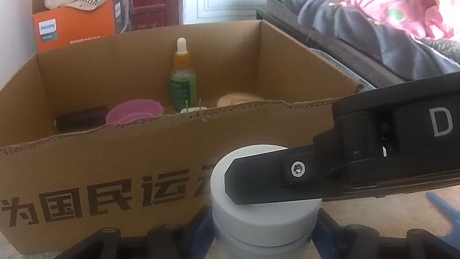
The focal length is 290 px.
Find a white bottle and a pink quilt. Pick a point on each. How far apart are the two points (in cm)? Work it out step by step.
White bottle: at (263, 241), depth: about 10.3 cm
Pink quilt: at (431, 3), depth: about 64.7 cm
Offset in the image plane: about 65.6 cm
Depth offset = 64.7 - 10.3 = 54.4 cm
Straight-line distance = sqrt(offset in the image plane^2 + depth offset^2) = sqrt(65.6^2 + 54.4^2) = 85.2 cm
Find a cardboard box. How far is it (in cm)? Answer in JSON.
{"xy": [49, 189], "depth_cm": 14.7}
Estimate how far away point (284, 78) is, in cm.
31.5
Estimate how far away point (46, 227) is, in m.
0.163
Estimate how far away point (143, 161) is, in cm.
16.5
